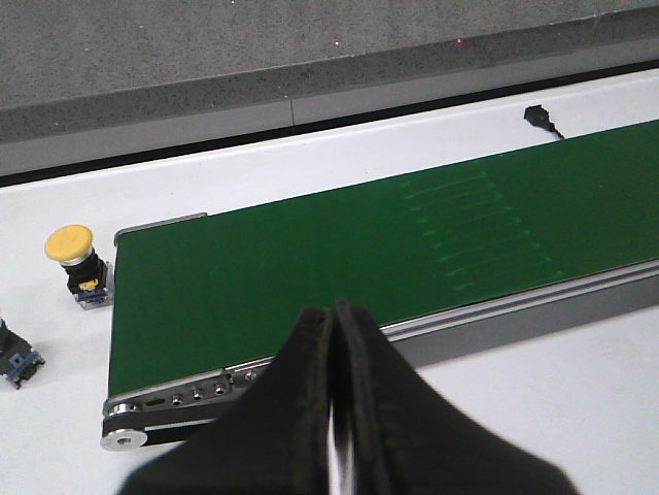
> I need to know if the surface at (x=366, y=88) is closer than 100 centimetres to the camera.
Yep
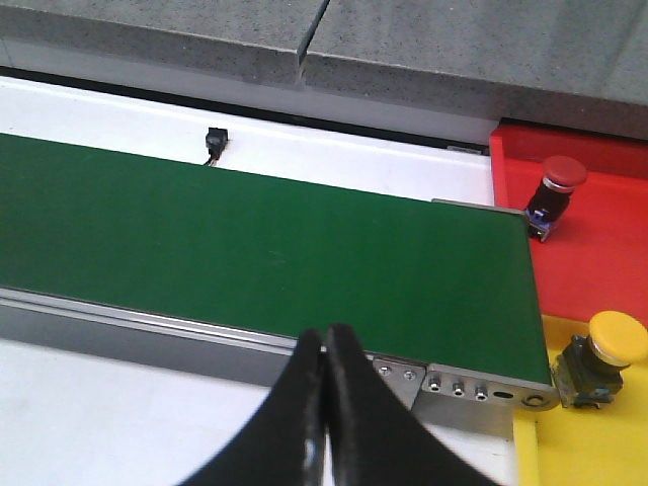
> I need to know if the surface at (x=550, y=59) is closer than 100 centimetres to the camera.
Yep
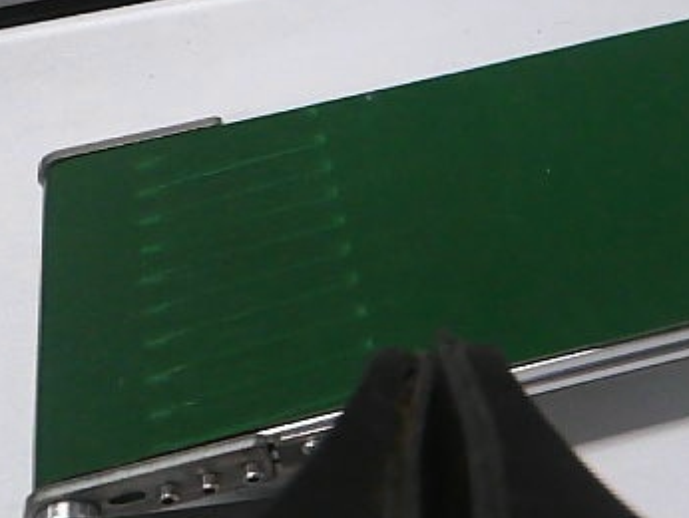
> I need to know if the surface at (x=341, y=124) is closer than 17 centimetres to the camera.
Nope
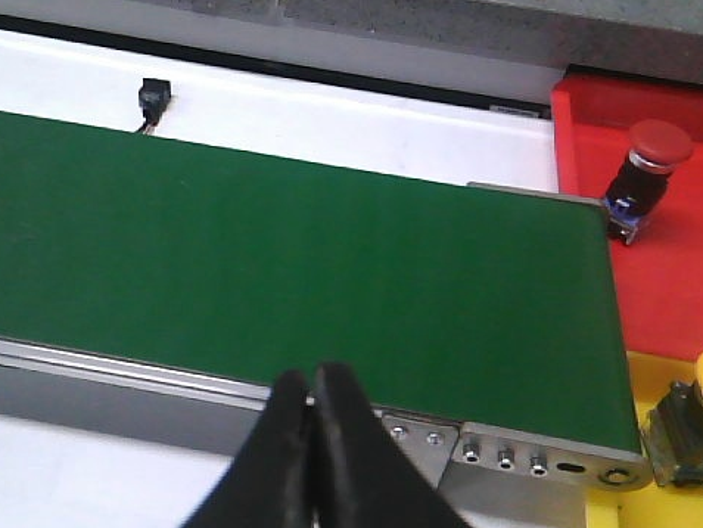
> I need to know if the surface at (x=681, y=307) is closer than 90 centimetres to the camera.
Yep
